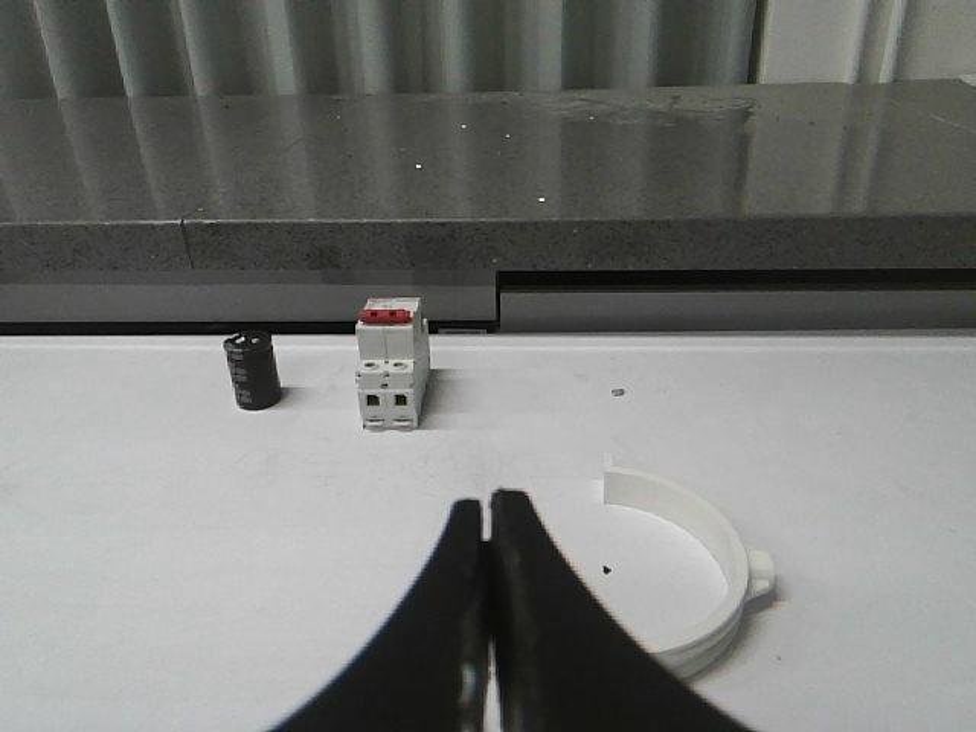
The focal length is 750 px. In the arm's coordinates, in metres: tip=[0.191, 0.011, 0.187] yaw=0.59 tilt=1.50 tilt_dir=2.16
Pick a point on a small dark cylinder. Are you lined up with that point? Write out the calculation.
Small dark cylinder: at (249, 349)
Going straight down, the gripper lands: below the picture
Error right in the picture ≈ -0.158 m
Error up in the picture ≈ 0.345 m
Picture right, in the arm's axes = (cos(yaw), sin(yaw)) = (cos(0.59), sin(0.59)) = (0.831, 0.556)
Picture up, in the arm's axes = (-sin(yaw), cos(yaw)) = (-0.556, 0.831)
Move = error right * picture right + error up * picture up = -0.158 * (0.831, 0.556) + 0.345 * (-0.556, 0.831) = (-0.323, 0.199) m
Target = tip + move = (0.191, 0.011) + (-0.323, 0.199) = (-0.132, 0.210) m
Length of the move = sqrt((-0.323)^2 + 0.199^2) = 0.379 m
Lined up (within 0.02 m)? 0.379 >= 0.02, so no
